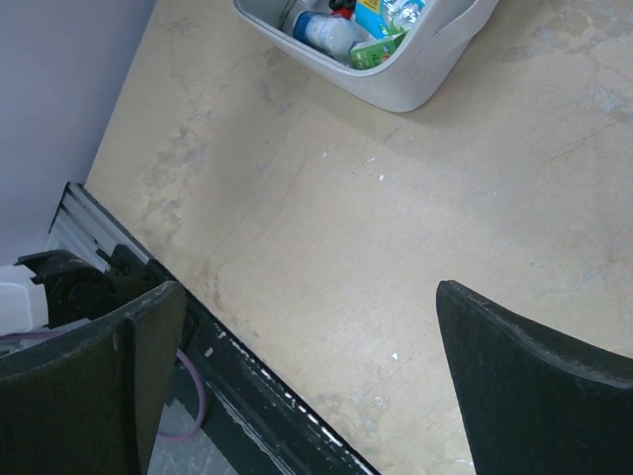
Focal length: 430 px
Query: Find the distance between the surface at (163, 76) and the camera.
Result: 618 mm.
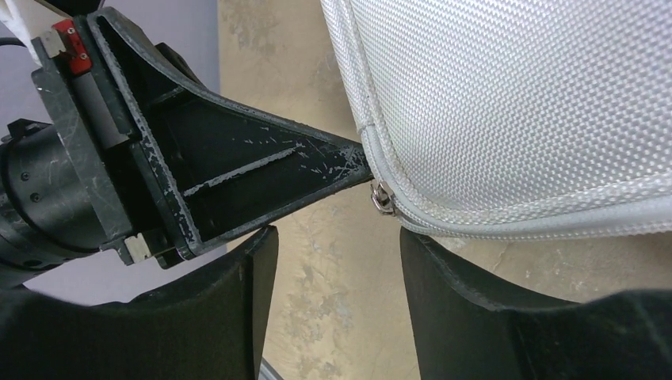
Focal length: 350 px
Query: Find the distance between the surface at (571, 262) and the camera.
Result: 166 mm.
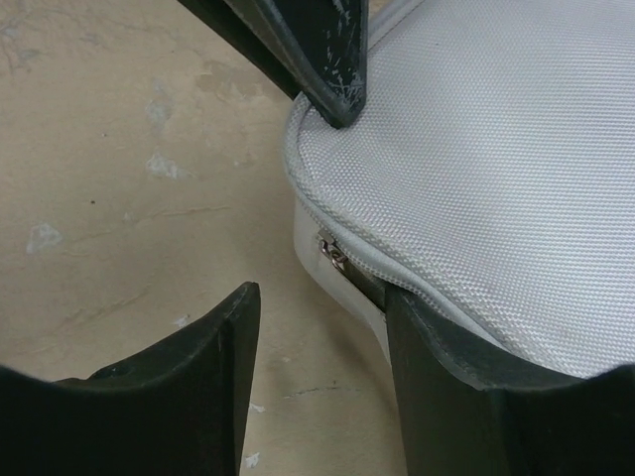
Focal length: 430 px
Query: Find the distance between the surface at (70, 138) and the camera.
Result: 245 mm.
